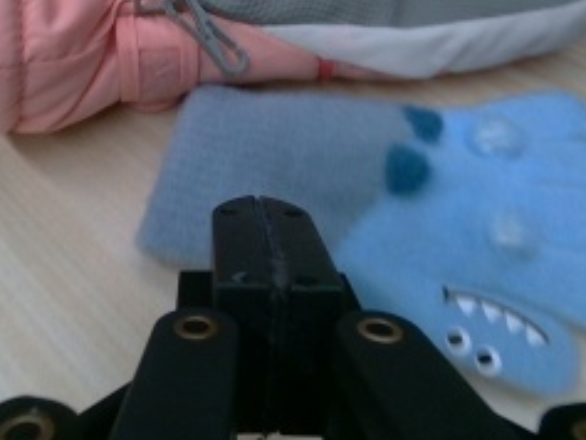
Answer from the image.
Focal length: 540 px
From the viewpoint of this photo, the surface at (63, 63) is 123 mm away.
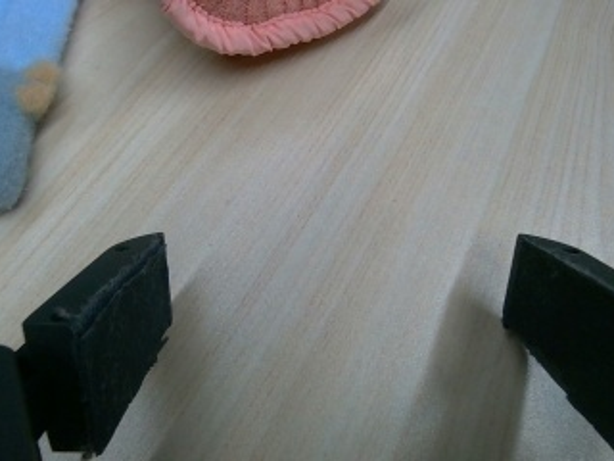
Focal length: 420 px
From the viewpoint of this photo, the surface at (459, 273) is 110 mm away.
